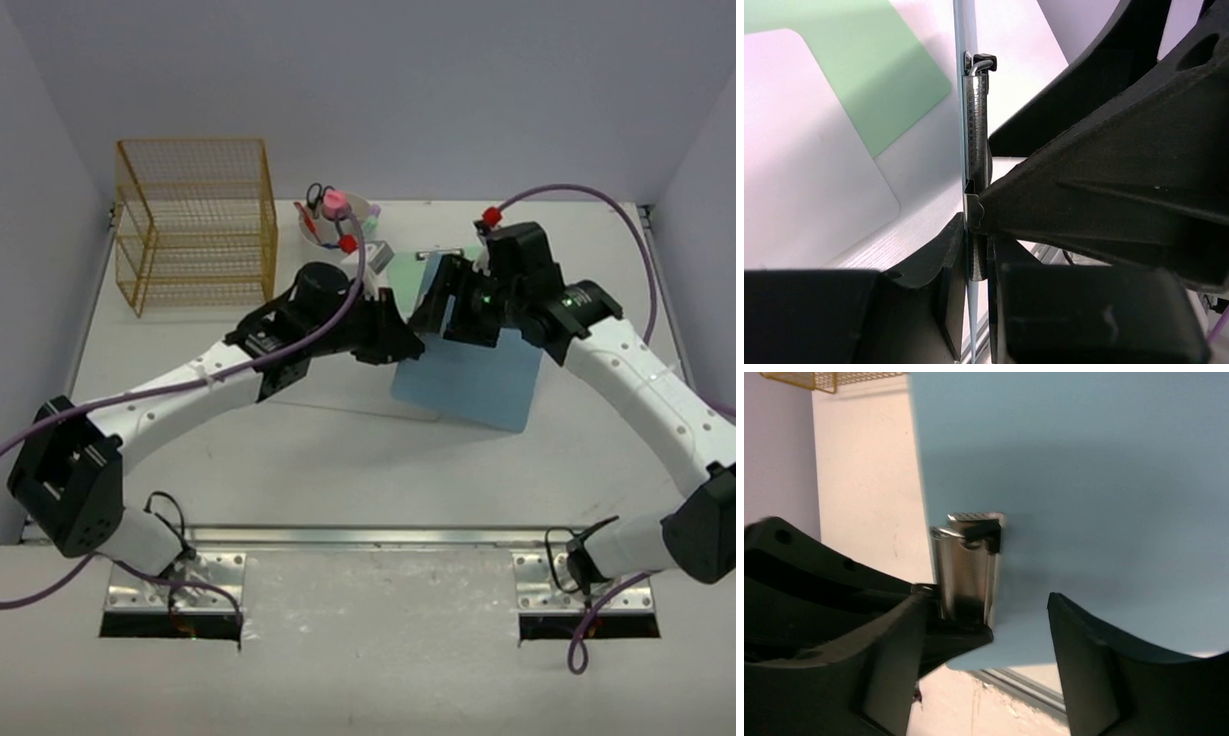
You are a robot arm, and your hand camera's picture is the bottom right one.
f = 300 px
the point at (1088, 635) depth (from camera) ... 3.6 inches
nearest to cam (the point at (763, 597)|the point at (898, 491)) ... the point at (763, 597)
viewer distance to the point at (837, 651) ... 3.1 inches
depth offset the point at (916, 470) relative to the point at (1099, 685) ... 15.4 inches
